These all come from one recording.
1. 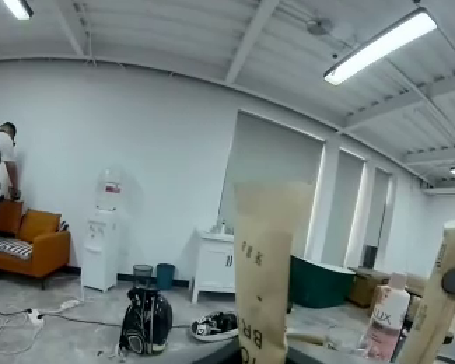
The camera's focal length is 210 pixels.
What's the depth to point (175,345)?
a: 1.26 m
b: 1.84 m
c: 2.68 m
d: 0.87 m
a
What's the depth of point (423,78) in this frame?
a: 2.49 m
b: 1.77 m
b
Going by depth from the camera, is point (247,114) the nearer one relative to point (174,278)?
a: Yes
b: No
b
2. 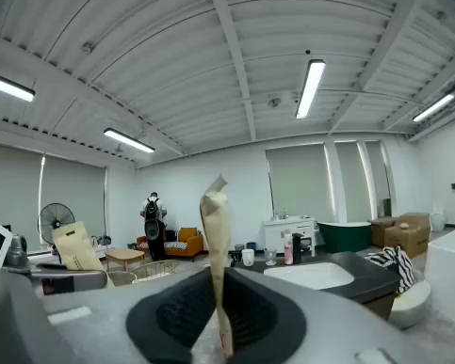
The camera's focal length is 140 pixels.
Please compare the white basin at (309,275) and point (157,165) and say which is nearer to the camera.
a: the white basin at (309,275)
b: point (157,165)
a
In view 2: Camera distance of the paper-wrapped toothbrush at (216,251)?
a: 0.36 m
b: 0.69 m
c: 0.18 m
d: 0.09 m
d
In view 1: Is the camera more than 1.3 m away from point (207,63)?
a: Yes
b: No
a
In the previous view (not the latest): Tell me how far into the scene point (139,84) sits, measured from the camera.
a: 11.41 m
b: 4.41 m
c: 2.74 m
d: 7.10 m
c
